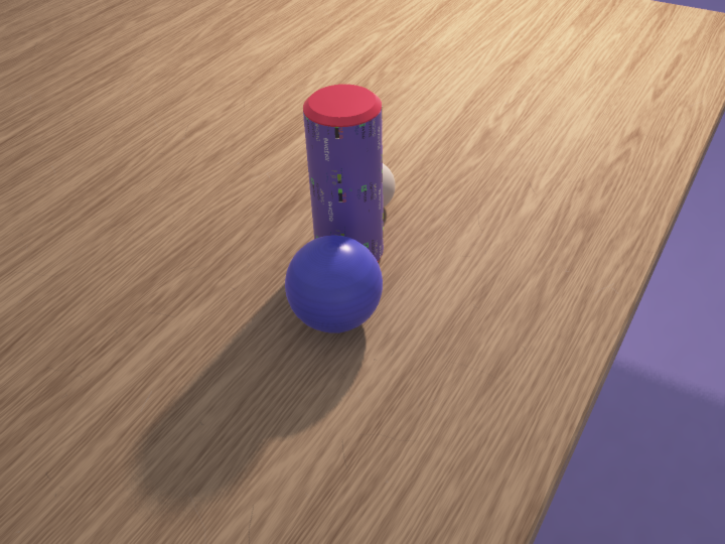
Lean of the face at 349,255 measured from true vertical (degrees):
66°
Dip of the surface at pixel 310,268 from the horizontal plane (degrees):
36°
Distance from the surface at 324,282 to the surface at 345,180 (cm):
7.7 cm
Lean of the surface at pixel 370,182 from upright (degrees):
0°
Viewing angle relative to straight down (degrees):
49°
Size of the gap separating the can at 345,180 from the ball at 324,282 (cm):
1.2 cm
